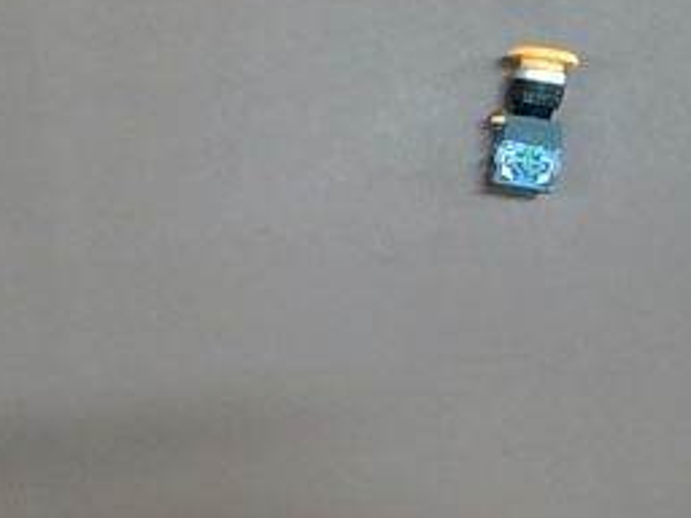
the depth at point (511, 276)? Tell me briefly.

Looks like 24.3 inches.

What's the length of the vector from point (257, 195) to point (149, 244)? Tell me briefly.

They're about 2.7 inches apart.

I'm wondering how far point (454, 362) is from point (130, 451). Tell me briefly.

Just about 7.8 inches.

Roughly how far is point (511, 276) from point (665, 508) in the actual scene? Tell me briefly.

It's about 6.6 inches.

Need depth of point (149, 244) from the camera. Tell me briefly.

Its depth is about 23.9 inches.

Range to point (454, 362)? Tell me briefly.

24.2 inches or so.

